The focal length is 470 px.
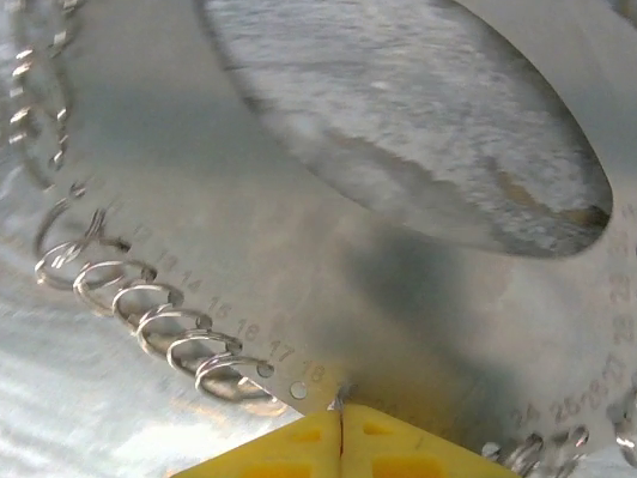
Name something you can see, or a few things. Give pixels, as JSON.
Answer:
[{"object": "keyring", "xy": [232, 377]}]

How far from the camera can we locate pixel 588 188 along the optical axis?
109 millimetres

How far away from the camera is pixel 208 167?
0.126 meters

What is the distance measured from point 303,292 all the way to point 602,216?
75 millimetres

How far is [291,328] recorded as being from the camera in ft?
0.398

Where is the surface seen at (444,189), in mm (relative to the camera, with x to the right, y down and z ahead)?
(31, -12, 115)

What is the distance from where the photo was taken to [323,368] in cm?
11.9

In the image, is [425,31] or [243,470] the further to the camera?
[425,31]

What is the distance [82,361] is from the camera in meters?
0.137

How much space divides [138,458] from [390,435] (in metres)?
0.092

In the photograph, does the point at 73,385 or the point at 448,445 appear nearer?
the point at 448,445

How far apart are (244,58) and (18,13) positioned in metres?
0.068

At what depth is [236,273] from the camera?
125 mm

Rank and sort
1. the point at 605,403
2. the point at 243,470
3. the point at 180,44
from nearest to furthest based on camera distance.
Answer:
the point at 243,470 < the point at 605,403 < the point at 180,44

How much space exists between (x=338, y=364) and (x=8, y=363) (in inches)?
3.99

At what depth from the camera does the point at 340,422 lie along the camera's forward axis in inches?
3.26

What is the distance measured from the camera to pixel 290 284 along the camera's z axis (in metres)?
0.122

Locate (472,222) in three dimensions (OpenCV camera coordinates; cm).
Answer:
(3.8, -0.4, 11.4)
